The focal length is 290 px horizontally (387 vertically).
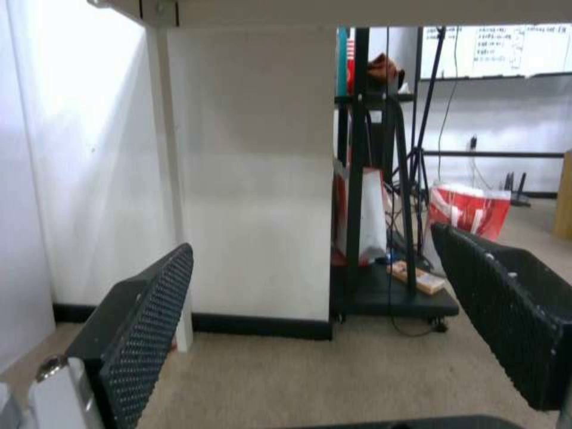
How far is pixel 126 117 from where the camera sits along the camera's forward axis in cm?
81.9

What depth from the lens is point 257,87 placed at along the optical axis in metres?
0.78

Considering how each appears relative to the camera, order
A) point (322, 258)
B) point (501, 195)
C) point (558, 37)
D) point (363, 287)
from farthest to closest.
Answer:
point (558, 37), point (501, 195), point (363, 287), point (322, 258)

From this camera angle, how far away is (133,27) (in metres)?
0.77

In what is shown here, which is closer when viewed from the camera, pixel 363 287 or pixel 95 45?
pixel 95 45

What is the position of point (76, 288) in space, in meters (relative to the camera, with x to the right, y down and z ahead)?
(-0.694, 0.173, 0.946)

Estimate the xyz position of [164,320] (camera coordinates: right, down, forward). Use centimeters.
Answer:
(-4.0, 2.5, 9.5)

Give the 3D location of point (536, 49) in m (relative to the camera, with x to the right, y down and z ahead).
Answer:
(1.935, -0.993, 2.252)

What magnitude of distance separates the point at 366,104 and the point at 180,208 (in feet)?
1.91

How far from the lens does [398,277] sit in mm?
1073

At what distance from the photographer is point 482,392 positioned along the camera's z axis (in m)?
0.72

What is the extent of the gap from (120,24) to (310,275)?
29.23 inches

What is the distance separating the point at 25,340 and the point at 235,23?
0.89 metres

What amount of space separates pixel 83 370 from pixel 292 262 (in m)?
0.80

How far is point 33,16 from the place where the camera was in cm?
78.8

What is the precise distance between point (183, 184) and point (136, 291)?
801mm

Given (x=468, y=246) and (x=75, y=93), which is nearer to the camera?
(x=468, y=246)

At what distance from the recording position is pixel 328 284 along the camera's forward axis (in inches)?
34.25

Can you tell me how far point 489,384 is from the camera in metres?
0.75

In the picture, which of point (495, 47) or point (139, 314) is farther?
point (495, 47)

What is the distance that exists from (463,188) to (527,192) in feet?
6.83

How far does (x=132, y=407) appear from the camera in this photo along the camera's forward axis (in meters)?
0.08

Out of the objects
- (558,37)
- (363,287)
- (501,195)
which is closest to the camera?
(363,287)
